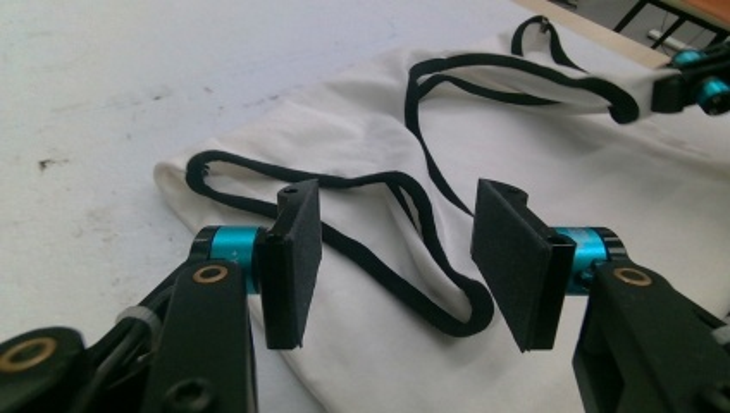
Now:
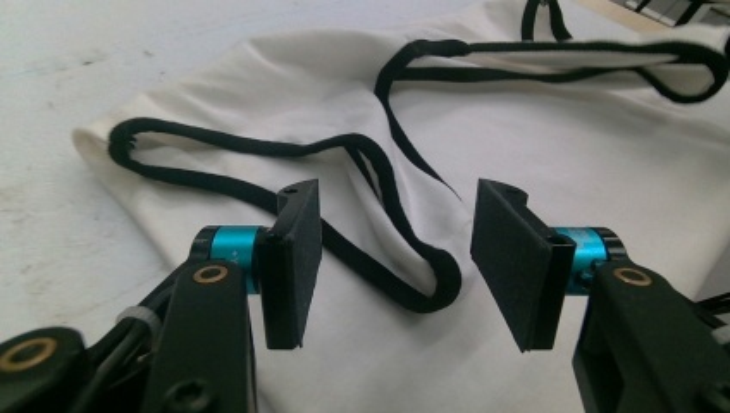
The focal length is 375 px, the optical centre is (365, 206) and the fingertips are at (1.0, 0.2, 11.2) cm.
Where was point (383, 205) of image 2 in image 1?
[421, 238]
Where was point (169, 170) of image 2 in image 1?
[232, 197]
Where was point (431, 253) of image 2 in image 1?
[466, 283]
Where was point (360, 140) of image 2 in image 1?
[401, 177]
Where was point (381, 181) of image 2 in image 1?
[421, 216]
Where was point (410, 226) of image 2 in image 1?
[446, 257]
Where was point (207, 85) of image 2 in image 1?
[263, 125]
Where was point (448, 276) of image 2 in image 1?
[482, 304]
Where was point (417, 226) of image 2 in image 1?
[452, 257]
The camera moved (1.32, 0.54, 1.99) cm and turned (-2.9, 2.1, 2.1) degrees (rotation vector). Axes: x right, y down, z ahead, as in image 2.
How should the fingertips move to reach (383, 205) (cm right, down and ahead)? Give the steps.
Same point in image 1: (421, 238)
Lens distortion: small
Without the rotation = (421, 238) rotated by (2.9, -2.1, -2.1) degrees = (408, 217)
Shift in x = 408 - 383 = 25 px
Pixels from centre = 408 - 365 = 43 px
Depth = (focal length × move right - pixels from centre × move ahead) / shift = (375 × 1.32 - 43 × 1.99) / 25 = (495 - 85.57) / 25 = 409.43 / 25 = 16.4 cm
Right of the camera = (x - centre x) × depth / focal length = (383 - 365) × 16.4 / 375 = 0.8 cm
Down from the camera = (y - centre y) × depth / focal length = (205 - 206) × 16.4 / 375 = 0.0 cm
Offset = (right, down, depth) - fingertips = (0.8, 0.0, 16.4) - (1.0, 0.2, 11.2) = (-0.2, -0.2, 5.2) cm
Would the fingertips close on that exact spot? no
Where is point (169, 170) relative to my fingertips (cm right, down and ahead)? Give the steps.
Same point in image 1: (232, 197)
Lens distortion: small
Without the rotation = (232, 197) rotated by (2.9, -2.1, -2.1) degrees = (215, 183)
Shift in x = 215 - 169 = 46 px
Pixels from centre = 215 - 365 = -150 px
Depth = (focal length × move right - pixels from centre × move ahead) / shift = (375 × 1.32 - (-150) × 1.99) / 46 = (495 - (-298.5)) / 46 = 793.5 / 46 = 17.2 cm
Right of the camera = (x - centre x) × depth / focal length = (169 - 365) × 17.2 / 375 = -9.0 cm
Down from the camera = (y - centre y) × depth / focal length = (170 - 206) × 17.2 / 375 = -1.7 cm
Offset = (right, down, depth) - fingertips = (-9.0, -1.7, 17.2) - (1.0, 0.2, 11.2) = (-10.0, -1.9, 6.0) cm
Would the fingertips close on that exact spot? no
